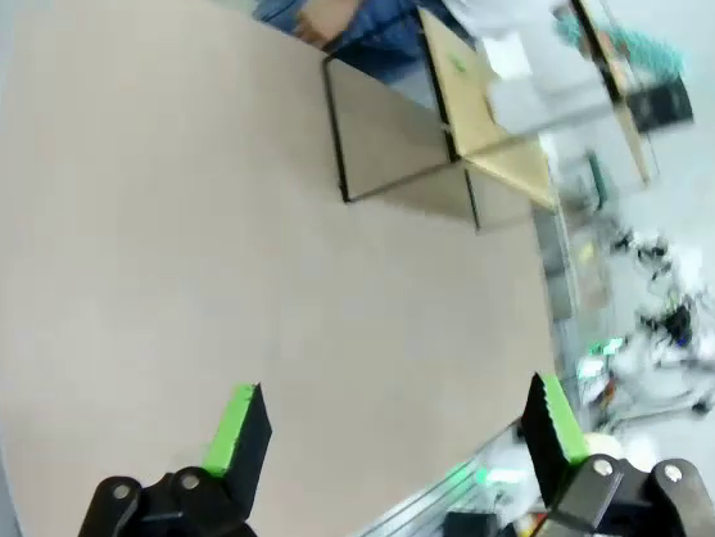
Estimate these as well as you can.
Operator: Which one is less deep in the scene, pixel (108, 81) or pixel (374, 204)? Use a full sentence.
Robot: For pixel (108, 81) versus pixel (374, 204), closer to the camera is pixel (108, 81).
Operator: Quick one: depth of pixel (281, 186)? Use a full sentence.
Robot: Seen from the camera, pixel (281, 186) lies at a depth of 484 millimetres.
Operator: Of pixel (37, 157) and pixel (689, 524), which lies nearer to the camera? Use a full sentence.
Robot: When pixel (37, 157) and pixel (689, 524) are compared by distance to the camera, the closer is pixel (689, 524).
